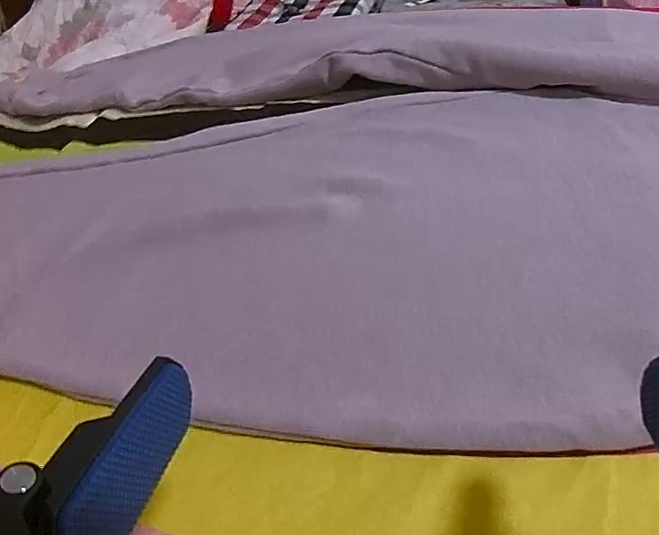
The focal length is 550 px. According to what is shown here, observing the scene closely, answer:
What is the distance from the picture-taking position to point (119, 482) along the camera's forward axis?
0.283 ft

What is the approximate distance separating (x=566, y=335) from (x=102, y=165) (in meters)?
0.334

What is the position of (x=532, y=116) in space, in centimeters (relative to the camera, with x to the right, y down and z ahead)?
(12.9, -9.6, 32.5)

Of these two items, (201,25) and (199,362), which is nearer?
(199,362)

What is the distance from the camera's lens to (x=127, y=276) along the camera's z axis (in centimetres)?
27.6

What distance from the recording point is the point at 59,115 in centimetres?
49.1

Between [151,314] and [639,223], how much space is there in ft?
0.775

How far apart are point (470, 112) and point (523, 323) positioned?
0.599 feet

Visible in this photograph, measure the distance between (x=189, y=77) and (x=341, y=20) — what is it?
0.179 meters

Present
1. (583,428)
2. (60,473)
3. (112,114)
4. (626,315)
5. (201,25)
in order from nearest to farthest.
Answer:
(60,473) → (583,428) → (626,315) → (112,114) → (201,25)

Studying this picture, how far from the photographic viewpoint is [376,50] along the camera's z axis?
0.370 metres

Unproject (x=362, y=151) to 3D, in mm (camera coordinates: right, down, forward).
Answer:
(20, -70, 327)

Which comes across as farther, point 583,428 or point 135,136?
point 135,136

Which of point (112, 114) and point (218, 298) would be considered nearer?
point (218, 298)

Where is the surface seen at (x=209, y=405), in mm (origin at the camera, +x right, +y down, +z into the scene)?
(-47, 53, 205)

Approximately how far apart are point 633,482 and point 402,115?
27.1 cm

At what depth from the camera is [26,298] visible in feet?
0.902

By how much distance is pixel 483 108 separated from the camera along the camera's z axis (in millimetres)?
341

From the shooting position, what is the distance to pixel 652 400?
0.099m

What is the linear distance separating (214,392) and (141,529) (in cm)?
6.3

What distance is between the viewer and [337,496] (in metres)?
0.168

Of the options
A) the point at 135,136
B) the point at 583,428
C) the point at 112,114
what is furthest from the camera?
the point at 112,114

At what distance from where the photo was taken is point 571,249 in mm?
230
